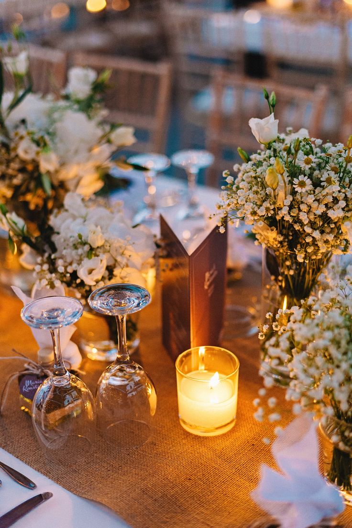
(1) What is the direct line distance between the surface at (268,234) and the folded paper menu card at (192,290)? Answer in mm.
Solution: Roughly 115 millimetres
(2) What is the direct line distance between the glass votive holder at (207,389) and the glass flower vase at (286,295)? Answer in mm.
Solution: Roughly 154 millimetres
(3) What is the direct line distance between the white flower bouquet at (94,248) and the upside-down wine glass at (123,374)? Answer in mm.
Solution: Roughly 167 millimetres
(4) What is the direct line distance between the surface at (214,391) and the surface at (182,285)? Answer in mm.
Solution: Roughly 134 millimetres
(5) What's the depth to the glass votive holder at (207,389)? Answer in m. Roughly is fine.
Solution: Roughly 1.00 metres
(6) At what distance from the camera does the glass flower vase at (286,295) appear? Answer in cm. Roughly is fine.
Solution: Roughly 106 centimetres
